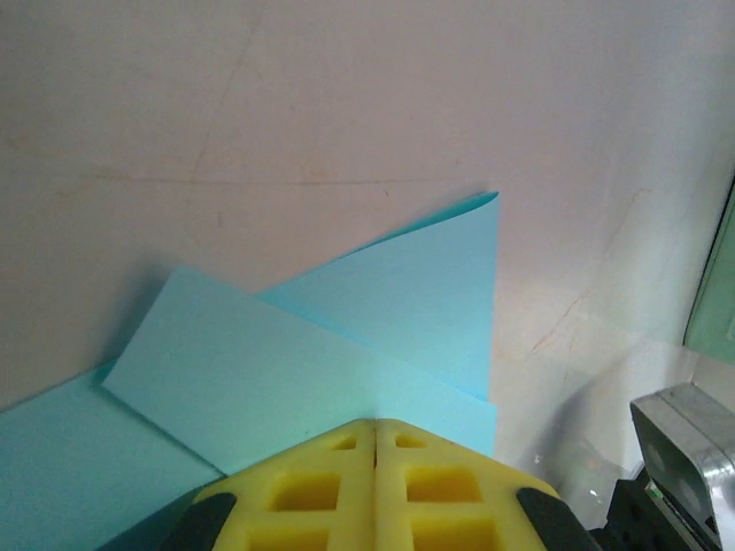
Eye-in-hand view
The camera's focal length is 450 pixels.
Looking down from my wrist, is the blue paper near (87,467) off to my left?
Yes.

